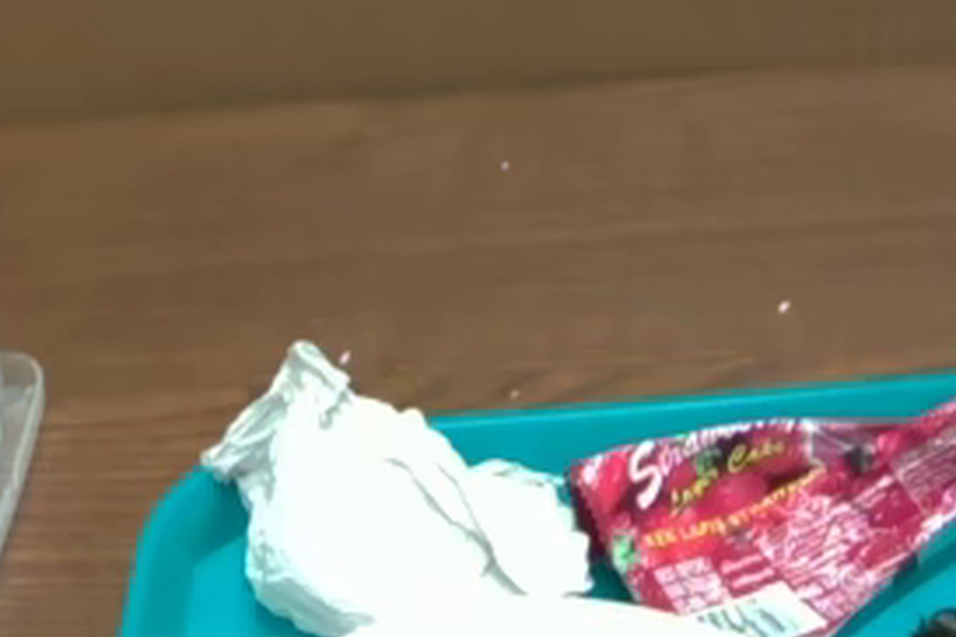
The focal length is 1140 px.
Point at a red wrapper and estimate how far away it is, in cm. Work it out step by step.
Position in the image: (761, 523)
Endpoints: (809, 420), (855, 611)
Size in pixels = sqrt((855 - 809)^2 + (611 - 420)^2) = 196 px
Physical size ≈ 5.1 cm
Depth = focal length * physical size / size in pixels = 1140 * 5.1 / 196 = 29.7 cm
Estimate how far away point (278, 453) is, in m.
0.301
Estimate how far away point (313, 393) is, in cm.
30.7
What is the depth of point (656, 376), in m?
0.389
